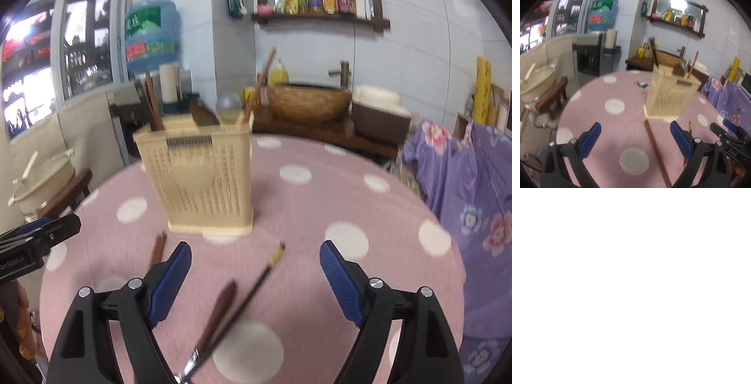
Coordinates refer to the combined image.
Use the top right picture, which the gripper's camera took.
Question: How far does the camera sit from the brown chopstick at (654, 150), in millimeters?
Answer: Close to 195 millimeters.

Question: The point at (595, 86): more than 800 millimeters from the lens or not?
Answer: no

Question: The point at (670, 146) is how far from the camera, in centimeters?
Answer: Looks like 20.9 centimeters.

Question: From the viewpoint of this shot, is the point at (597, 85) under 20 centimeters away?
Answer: no

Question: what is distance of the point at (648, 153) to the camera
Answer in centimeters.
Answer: About 18.8 centimeters.

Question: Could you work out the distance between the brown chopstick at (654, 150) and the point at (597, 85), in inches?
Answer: Around 13.8 inches, point to point.

